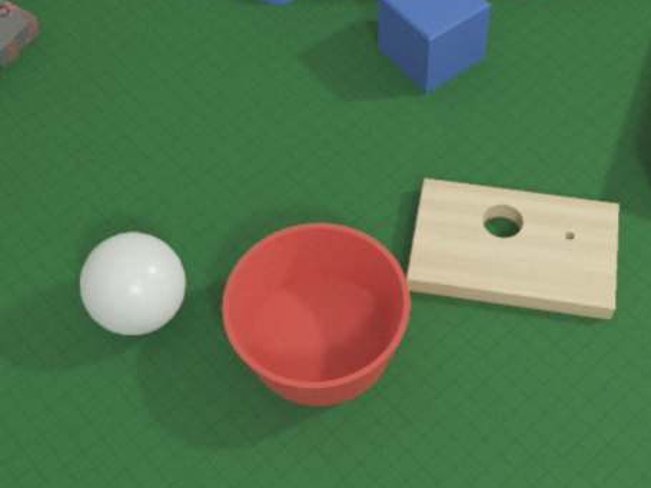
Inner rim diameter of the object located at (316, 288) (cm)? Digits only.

7

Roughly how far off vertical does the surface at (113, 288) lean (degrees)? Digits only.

54

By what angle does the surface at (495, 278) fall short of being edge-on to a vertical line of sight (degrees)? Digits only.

90

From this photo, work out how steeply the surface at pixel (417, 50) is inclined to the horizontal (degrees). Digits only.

90

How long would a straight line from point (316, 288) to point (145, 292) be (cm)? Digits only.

7

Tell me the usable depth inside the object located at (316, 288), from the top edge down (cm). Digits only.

3

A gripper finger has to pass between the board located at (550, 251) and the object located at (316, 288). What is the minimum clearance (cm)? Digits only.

1

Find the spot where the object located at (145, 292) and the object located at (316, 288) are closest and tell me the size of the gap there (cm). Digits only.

2

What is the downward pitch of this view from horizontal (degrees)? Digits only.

57

